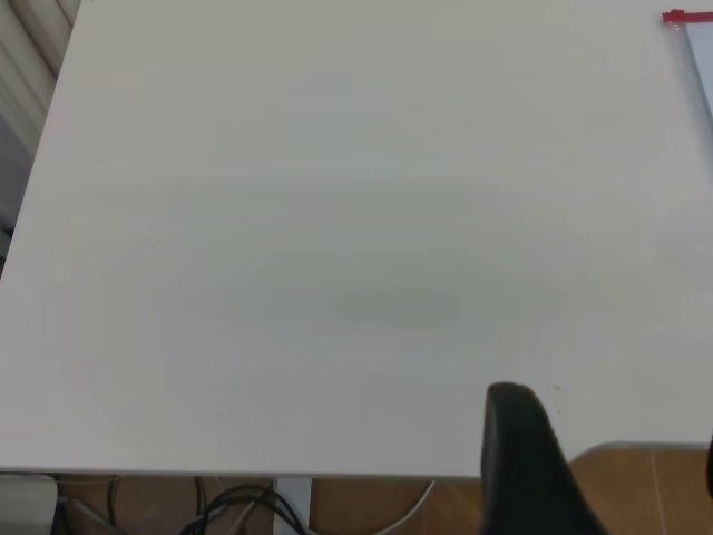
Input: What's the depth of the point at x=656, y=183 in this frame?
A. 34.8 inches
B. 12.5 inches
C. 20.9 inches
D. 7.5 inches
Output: C
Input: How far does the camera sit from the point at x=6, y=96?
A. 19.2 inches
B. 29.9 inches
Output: B
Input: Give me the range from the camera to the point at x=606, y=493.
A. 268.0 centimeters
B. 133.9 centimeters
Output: B
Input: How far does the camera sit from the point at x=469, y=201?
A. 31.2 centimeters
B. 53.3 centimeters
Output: B
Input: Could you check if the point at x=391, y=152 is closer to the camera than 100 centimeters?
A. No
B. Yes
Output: B
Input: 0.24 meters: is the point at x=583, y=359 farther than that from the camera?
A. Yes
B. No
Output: A
